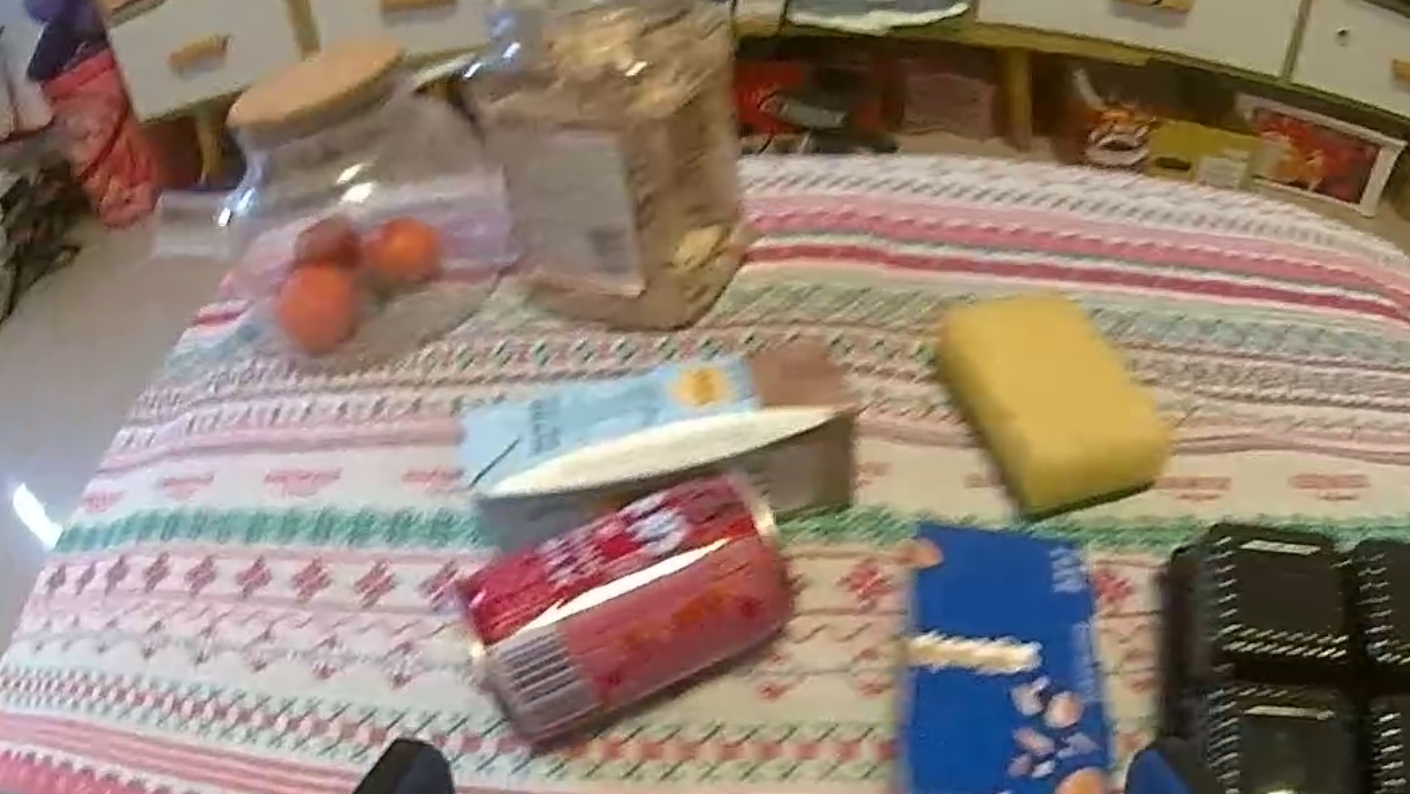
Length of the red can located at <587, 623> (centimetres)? That's around 8.3 centimetres.
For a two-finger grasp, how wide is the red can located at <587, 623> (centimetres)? Somewhere near 4.8 centimetres.
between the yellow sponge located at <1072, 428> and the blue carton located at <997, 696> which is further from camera The yellow sponge is the farther one.
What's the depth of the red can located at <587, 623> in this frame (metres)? I'd estimate 0.201 metres.
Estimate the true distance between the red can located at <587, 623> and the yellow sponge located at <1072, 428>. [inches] Somewhere around 6.8 inches.
